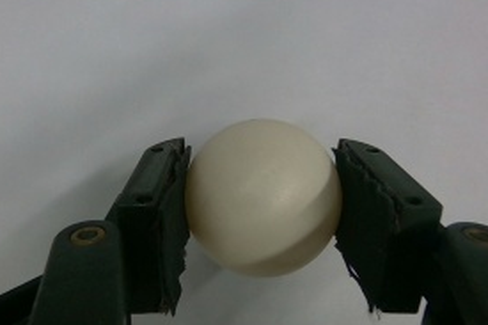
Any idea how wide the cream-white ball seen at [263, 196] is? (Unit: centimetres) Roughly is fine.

3

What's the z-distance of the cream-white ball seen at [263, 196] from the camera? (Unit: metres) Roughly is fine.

0.08

